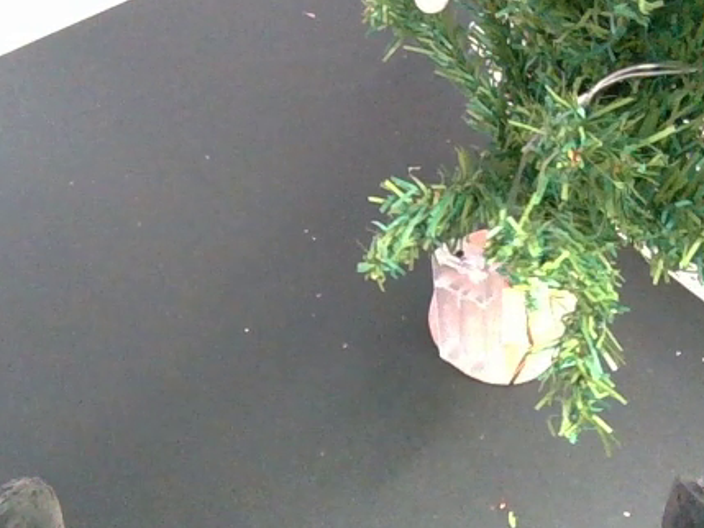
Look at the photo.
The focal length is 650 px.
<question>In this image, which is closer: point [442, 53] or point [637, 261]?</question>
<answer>Point [442, 53].</answer>
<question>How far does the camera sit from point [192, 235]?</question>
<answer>48.2 centimetres.</answer>
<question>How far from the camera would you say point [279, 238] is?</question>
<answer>48.6 centimetres.</answer>
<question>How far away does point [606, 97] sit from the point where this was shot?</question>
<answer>22.2 centimetres.</answer>
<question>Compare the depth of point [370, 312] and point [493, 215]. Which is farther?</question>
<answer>Point [370, 312].</answer>
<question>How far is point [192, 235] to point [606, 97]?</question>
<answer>33.4 centimetres.</answer>
